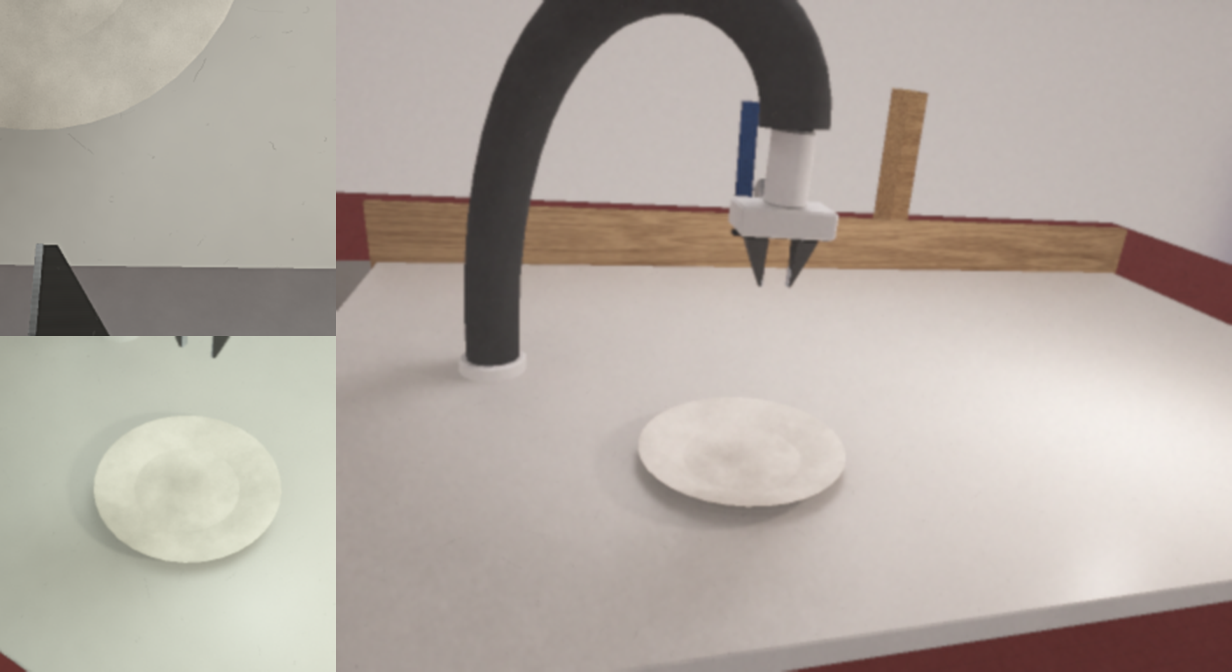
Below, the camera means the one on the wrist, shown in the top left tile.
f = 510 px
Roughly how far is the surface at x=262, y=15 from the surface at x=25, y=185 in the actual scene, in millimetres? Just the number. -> 213
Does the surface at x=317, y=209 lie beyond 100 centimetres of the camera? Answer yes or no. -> no
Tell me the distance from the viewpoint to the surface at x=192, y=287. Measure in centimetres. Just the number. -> 72.6
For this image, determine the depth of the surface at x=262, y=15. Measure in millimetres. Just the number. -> 324
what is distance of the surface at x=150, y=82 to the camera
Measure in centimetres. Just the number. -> 32.3
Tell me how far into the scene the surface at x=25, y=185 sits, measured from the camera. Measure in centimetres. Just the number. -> 39.2
